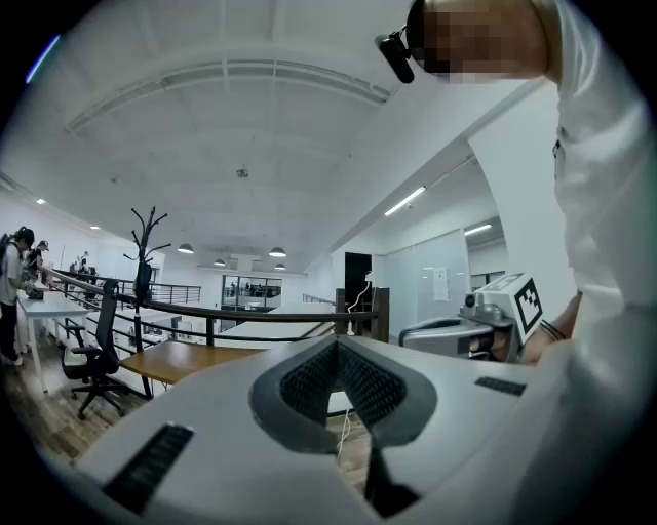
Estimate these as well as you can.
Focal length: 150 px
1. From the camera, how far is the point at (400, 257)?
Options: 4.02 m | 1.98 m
4.02 m
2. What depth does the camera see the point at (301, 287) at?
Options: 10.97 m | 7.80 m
7.80 m
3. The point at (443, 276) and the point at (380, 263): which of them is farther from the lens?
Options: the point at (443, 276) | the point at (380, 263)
the point at (380, 263)
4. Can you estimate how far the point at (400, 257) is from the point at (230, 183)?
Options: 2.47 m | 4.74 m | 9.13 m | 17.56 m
4.74 m
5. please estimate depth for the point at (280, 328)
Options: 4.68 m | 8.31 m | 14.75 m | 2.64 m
2.64 m
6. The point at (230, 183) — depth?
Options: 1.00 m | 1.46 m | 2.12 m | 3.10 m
3.10 m
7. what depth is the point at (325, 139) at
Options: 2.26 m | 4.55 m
2.26 m
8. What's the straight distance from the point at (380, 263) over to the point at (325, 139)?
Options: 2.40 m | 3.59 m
3.59 m
